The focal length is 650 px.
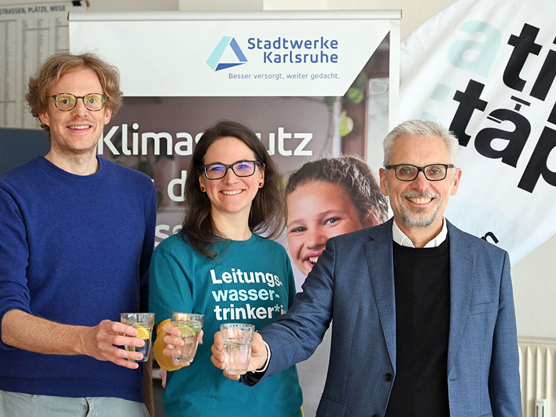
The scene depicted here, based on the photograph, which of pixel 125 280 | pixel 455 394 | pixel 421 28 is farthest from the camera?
pixel 421 28

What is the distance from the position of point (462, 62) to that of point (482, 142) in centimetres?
41

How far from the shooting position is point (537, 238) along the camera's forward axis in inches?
124

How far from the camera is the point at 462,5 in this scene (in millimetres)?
3239

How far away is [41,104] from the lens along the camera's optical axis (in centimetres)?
198

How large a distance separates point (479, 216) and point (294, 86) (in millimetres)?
1169

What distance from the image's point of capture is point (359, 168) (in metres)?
2.74

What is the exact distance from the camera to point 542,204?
3.14 meters

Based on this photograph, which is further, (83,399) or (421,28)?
(421,28)

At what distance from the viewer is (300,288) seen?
9.23 ft

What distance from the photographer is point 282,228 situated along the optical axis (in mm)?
2478

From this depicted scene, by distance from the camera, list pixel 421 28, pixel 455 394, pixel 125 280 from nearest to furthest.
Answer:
pixel 455 394, pixel 125 280, pixel 421 28

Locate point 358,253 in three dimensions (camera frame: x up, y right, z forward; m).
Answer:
(-0.13, 0.22, 1.81)

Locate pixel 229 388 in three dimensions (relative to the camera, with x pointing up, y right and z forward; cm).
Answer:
(-49, -13, 178)

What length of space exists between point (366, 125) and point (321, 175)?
0.28m

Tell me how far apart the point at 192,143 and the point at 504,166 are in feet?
4.97

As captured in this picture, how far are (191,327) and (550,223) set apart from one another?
2165mm

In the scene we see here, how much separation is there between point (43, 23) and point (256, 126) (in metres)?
1.89

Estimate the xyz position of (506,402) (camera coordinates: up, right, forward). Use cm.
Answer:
(-51, 59, 170)

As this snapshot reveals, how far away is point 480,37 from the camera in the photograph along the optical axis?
321 centimetres

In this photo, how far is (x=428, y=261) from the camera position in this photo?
69.7 inches

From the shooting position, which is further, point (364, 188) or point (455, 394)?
point (364, 188)

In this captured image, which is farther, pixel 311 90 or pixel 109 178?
pixel 311 90
